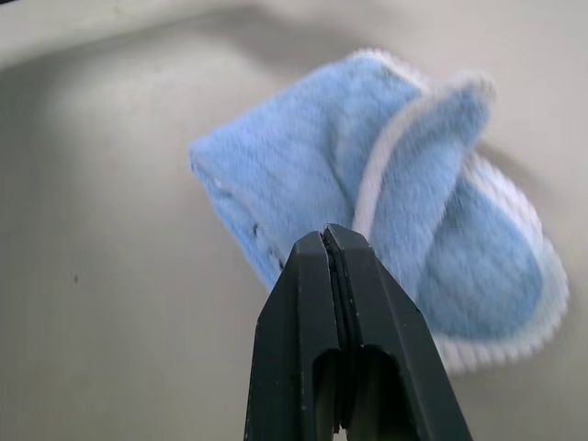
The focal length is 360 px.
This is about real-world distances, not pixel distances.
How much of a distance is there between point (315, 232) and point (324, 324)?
1.27 inches

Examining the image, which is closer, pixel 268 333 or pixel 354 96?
pixel 268 333

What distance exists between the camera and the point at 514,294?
0.133 meters

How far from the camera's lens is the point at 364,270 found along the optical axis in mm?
71

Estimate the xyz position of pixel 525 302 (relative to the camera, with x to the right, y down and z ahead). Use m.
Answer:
(0.087, 0.031, 0.133)

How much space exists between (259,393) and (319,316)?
16mm

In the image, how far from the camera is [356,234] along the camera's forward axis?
0.086 meters

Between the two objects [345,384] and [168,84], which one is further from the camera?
[168,84]

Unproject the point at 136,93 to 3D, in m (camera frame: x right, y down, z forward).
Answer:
(-0.121, -0.100, 0.285)

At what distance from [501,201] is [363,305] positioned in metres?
0.113

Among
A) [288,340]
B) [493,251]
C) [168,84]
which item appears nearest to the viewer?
[288,340]

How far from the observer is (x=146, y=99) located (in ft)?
0.913

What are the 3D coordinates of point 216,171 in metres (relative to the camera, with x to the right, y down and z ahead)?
(-0.034, -0.023, 0.171)

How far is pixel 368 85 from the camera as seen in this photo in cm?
17.4

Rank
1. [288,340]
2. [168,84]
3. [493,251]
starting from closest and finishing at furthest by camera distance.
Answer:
[288,340] → [493,251] → [168,84]

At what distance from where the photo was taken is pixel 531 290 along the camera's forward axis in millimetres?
134

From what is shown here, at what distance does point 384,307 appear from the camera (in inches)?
2.51

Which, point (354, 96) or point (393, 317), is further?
point (354, 96)

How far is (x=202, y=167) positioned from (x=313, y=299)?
0.421 ft

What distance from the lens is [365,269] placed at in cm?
7.1

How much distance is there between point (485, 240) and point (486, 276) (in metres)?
0.014

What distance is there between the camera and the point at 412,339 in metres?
0.060

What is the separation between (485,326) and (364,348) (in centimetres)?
9.3
